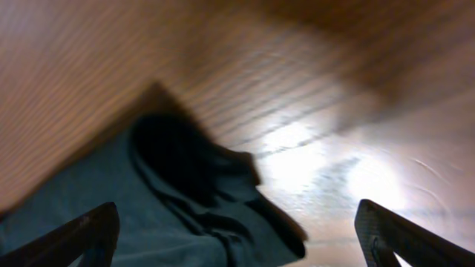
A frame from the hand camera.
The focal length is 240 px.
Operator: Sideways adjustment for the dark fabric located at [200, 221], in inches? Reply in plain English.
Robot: Maybe 1.0 inches to the left.
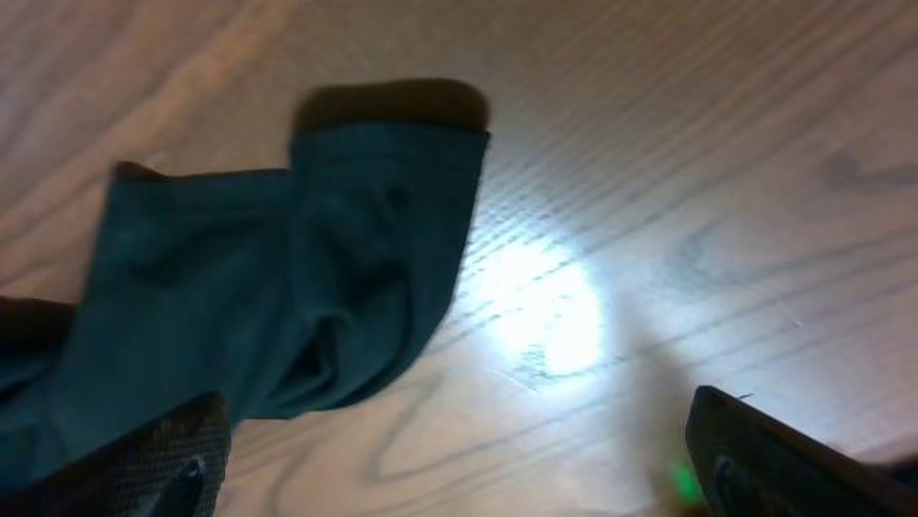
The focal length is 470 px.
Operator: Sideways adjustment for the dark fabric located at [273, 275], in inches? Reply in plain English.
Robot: Maybe 3.6 inches to the left.
